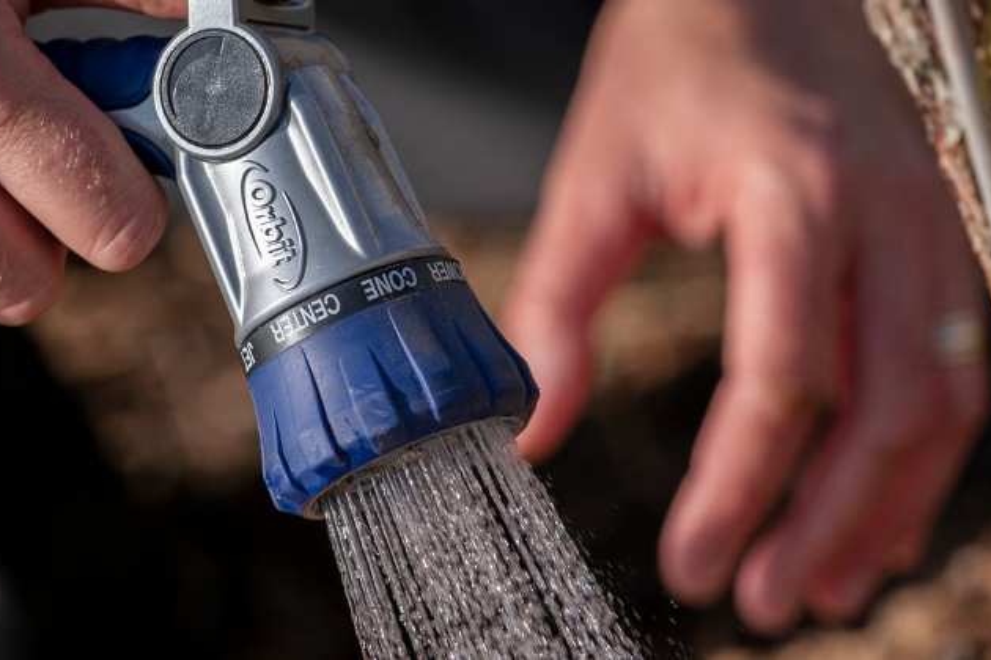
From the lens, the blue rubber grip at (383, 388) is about 321 mm away.
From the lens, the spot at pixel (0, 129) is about 363 mm away.
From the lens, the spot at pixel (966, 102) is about 367 mm away.
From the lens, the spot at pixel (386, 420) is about 319 mm away.
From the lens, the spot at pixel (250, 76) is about 339 mm away.
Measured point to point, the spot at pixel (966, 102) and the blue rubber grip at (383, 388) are 153 mm apart.
